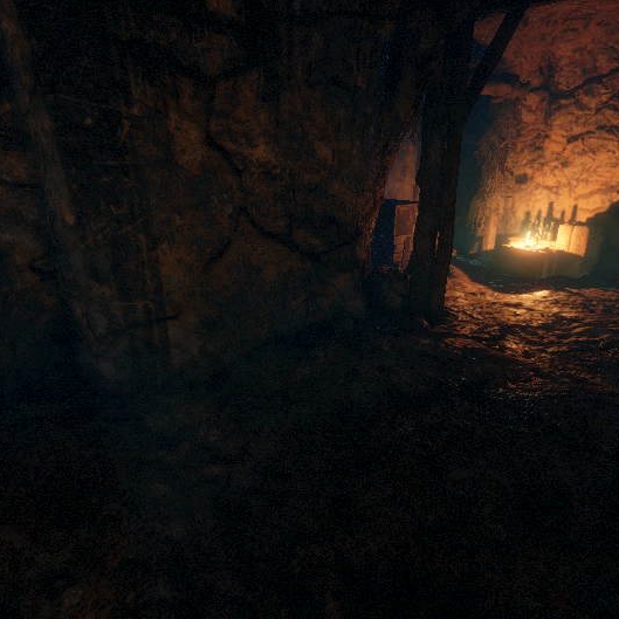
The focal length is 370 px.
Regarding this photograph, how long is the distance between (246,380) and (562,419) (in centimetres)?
314

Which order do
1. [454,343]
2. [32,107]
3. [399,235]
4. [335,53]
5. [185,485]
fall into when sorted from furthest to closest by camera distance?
[399,235], [454,343], [335,53], [32,107], [185,485]

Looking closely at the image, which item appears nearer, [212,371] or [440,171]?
[212,371]

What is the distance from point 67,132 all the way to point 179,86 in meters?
1.12

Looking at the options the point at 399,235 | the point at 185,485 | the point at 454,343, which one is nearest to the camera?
the point at 185,485

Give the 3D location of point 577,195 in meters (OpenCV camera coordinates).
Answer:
(5.96, -2.51, 8.62)

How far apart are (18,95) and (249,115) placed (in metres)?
2.25

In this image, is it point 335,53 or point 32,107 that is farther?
point 335,53

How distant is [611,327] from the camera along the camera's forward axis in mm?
5291

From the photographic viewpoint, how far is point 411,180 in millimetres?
11225

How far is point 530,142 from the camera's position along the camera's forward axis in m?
8.90

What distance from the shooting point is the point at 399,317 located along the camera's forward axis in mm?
6311

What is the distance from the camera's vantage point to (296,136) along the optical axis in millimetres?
4533

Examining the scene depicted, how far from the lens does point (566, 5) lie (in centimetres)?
618

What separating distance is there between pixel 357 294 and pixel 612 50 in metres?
6.68

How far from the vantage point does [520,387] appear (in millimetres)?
4140

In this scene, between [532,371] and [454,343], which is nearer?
[532,371]

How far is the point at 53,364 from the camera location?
15.3 ft

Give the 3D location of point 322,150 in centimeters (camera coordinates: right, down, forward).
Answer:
(16, -199, 477)

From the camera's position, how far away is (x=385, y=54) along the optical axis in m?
4.60

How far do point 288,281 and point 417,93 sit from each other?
3.09 metres

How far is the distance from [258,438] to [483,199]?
865cm

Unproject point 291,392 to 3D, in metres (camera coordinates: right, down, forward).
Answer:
(-0.20, 0.95, 4.24)
